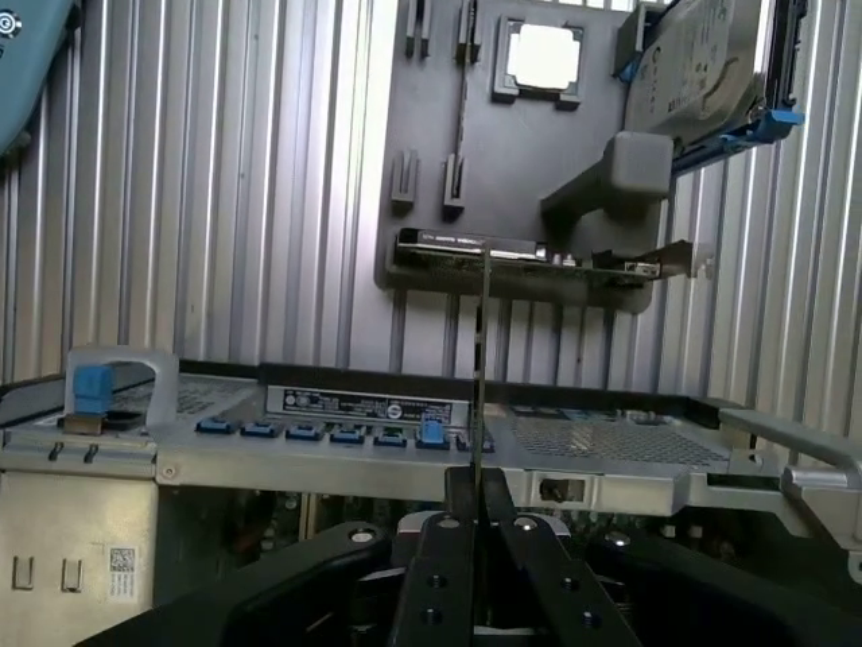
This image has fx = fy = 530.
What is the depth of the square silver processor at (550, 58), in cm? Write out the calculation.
Actual span ≈ 4.9 cm
Edge pixels: (509, 54), (578, 61)
Span in pixels = √((578 - 509)² + (61 - 54)²) = 69 px
Depth = focal length × actual span / span in pixels = 530 × 4.9 / 69 = 37.6 cm
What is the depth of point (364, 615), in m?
0.098
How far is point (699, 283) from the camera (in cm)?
40.2
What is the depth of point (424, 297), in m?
0.393
